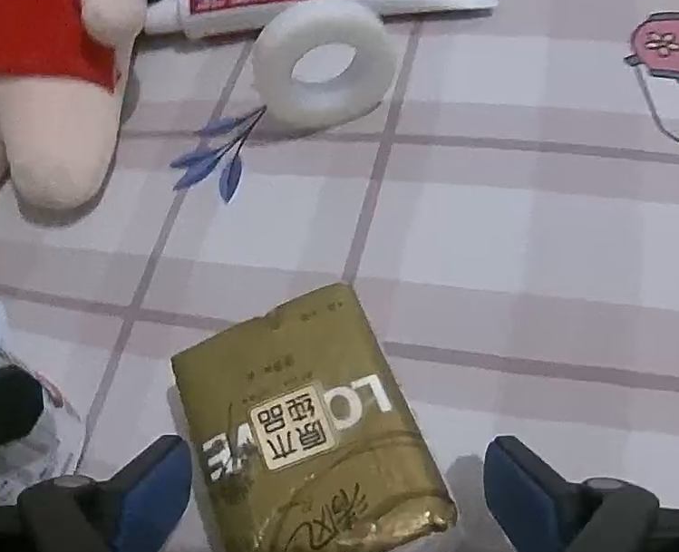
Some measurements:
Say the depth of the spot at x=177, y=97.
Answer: 10.9 inches
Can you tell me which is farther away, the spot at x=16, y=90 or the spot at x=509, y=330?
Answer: The spot at x=16, y=90
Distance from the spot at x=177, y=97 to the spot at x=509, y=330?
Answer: 6.8 inches
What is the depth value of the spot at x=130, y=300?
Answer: 9.0 inches
